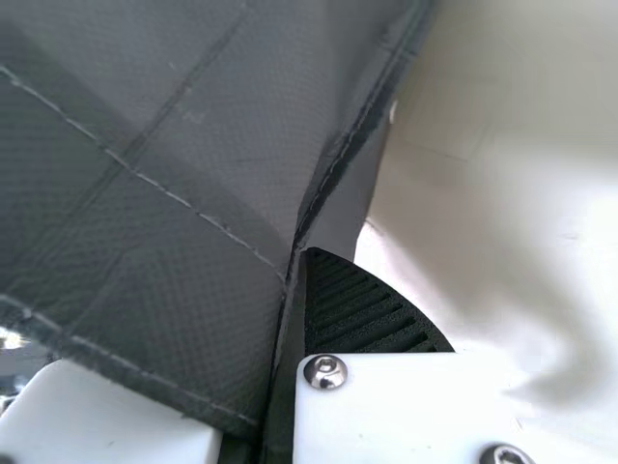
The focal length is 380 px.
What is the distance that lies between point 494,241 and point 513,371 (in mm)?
73

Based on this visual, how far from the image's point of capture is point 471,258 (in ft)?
0.766

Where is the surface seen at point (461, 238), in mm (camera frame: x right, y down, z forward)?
(96, 4, 241)

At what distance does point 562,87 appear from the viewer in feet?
0.689

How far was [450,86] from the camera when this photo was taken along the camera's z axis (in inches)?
10.45

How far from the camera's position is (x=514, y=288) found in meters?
0.212

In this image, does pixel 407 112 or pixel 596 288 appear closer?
pixel 596 288

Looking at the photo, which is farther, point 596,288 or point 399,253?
point 399,253

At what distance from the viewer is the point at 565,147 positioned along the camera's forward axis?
0.204 meters

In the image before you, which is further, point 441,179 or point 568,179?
point 441,179

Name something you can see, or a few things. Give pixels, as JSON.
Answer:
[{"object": "gray bag fabric", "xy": [145, 251]}]

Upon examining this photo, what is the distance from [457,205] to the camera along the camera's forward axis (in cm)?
24.7

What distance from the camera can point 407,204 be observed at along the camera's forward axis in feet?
0.908

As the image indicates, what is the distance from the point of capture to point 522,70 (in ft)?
0.749

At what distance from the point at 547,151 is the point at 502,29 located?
92 millimetres

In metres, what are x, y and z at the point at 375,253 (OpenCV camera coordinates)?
(0.050, 0.017, 0.292)

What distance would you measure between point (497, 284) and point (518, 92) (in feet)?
0.383

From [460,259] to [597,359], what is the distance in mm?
85
